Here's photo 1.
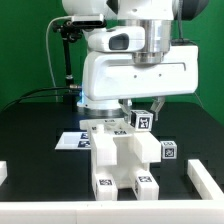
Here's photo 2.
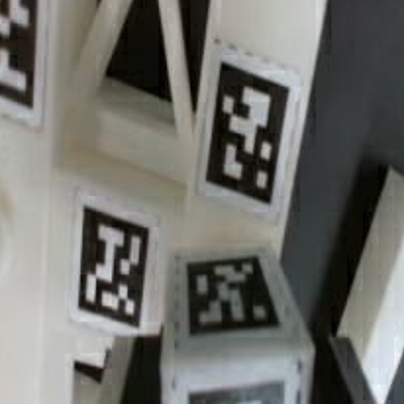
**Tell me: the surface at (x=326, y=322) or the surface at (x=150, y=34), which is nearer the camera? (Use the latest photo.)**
The surface at (x=150, y=34).

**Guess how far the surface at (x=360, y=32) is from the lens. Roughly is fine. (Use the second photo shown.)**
179 mm.

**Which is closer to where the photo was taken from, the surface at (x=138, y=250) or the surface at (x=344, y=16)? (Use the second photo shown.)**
The surface at (x=138, y=250).

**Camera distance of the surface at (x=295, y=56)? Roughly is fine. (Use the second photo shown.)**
85 mm.

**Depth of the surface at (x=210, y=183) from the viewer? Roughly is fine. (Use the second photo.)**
92 mm.

